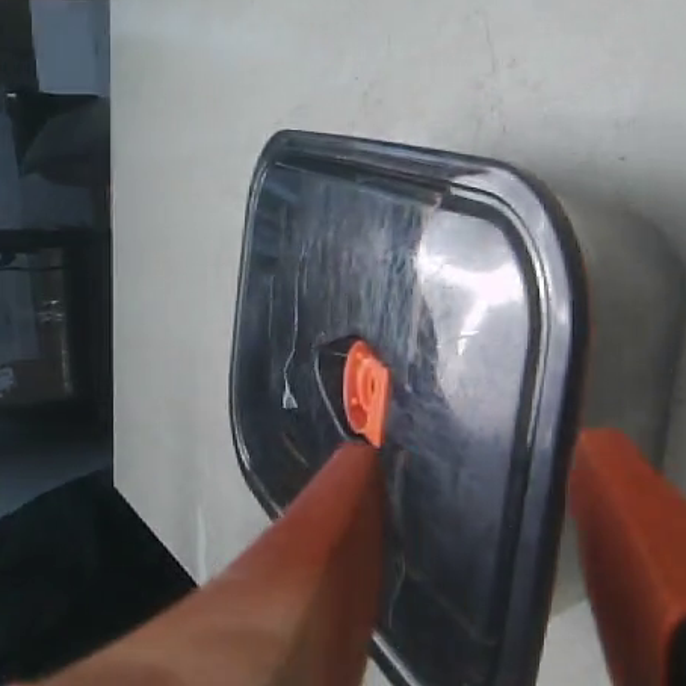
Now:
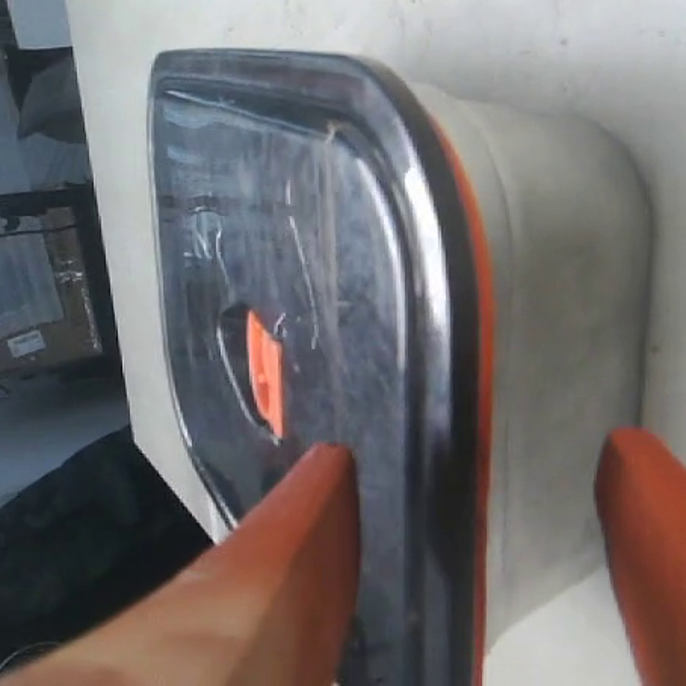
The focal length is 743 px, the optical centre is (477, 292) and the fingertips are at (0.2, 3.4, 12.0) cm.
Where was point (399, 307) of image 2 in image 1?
[523, 346]
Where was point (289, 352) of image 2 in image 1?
[401, 376]
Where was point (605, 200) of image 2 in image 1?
[655, 280]
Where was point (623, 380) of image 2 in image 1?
[652, 422]
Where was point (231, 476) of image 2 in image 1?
[300, 485]
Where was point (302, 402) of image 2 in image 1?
[410, 415]
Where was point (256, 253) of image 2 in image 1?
[377, 296]
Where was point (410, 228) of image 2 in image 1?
[543, 287]
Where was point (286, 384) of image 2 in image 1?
[392, 402]
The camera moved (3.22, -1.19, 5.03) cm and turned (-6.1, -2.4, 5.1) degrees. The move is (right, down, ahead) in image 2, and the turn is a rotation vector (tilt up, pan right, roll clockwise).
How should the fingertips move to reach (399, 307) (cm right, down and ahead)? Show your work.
Same point in image 1: (523, 346)
Lens distortion: small
With the camera's turn undone = (523, 346) rotated by (6.1, 2.4, -5.1) degrees = (555, 261)
Shift in x = 555 − 399 = 156 px
Pixels from centre = 555 − 477 = 78 px
Depth = (focal length × move right − pixels from centre × move ahead) ÷ shift = (743 × 3.22 − 78 × 5.03) ÷ 156 = (2392.46 − 392.34) ÷ 156 = 2000.12 ÷ 156 = 12.8 cm
Right of the camera = (x − centre x) × depth ÷ focal length = (399 − 477) × 12.8 ÷ 743 = -1.3 cm
Down from the camera = (y − centre y) × depth ÷ focal length = (307 − 292) × 12.8 ÷ 743 = 0.3 cm
From the fingertips = (right, down, depth) − fingertips = (-1.3, 0.3, 12.8) − (0.2, 3.4, 12.0) = (-1.5, -3.1, 0.8) cm
Between the fingers? no
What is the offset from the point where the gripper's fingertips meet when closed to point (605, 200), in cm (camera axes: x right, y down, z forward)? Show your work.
Same point in image 1: (655, 280)
Lens distortion: small
With the camera's turn undone = (655, 280) rotated by (6.1, 2.4, -5.1) degrees = (685, 182)
Shift in x = 685 − 605 = 80 px
Pixels from centre = 685 − 477 = 208 px
Depth = (focal length × move right − pixels from centre × move ahead) ÷ shift = (743 × 3.22 − 208 × 5.03) ÷ 80 = (2392.46 − 1046.24) ÷ 80 = 1346.22 ÷ 80 = 16.8 cm
Right of the camera = (x − centre x) × depth ÷ focal length = (605 − 477) × 16.8 ÷ 743 = 2.9 cm
Down from the camera = (y − centre y) × depth ÷ focal length = (200 − 292) × 16.8 ÷ 743 = -2.1 cm
From the fingertips = (right, down, depth) − fingertips = (2.9, -2.1, 16.8) − (0.2, 3.4, 12.0) = (2.7, -5.5, 4.8) cm
Between the fingers? no
